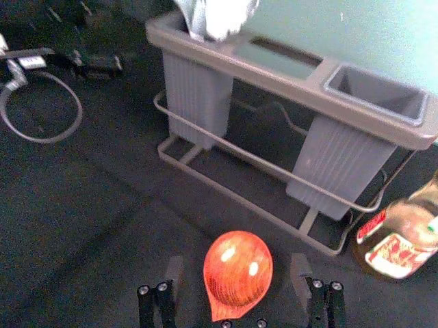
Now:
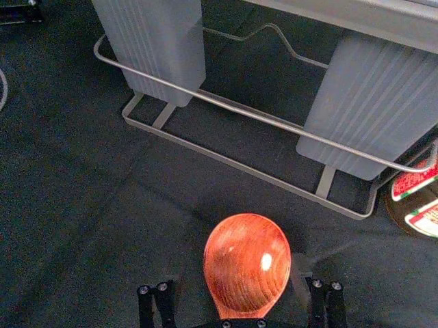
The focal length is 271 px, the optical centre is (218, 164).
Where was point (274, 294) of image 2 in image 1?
[256, 297]
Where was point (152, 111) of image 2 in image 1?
[182, 149]
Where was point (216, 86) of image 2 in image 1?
[233, 138]
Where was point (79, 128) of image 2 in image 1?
[122, 154]
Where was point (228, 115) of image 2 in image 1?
[238, 162]
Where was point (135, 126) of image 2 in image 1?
[166, 159]
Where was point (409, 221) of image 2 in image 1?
[368, 259]
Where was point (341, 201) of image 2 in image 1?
[318, 238]
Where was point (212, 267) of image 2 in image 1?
[211, 270]
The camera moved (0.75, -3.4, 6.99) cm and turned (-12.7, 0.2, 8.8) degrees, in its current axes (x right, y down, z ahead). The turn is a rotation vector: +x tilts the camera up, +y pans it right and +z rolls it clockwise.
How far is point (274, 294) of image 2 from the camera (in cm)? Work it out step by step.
Same point in image 1: (256, 297)
Lens distortion: small
Without the rotation = (256, 297) rotated by (12.7, -0.2, -8.8) degrees = (266, 222)
Parallax in y = 222 - 294 = -72 px
Pixels from centre = 222 - 164 = 58 px
Depth = (focal length × move down - pixels from centre × move ahead) / parallax = (271 × (-3.4) - 58 × 6.99) / (-72) = (-921.4 - 405.42) / (-72) = -1326.82 / (-72) = 18.4 cm
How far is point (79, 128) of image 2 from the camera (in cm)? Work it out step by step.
Same point in image 1: (122, 154)
Lens distortion: small
Without the rotation = (122, 154) rotated by (12.7, -0.2, -8.8) degrees = (113, 108)
Parallax in x = 113 - 79 = 34 px
Pixels from centre = 113 - 218 = -105 px
Depth = (focal length × move right - pixels from centre × move ahead) / parallax = (271 × 0.75 - (-105) × 6.99) / 34 = (203.25 - (-733.95)) / 34 = 937.2 / 34 = 27.6 cm
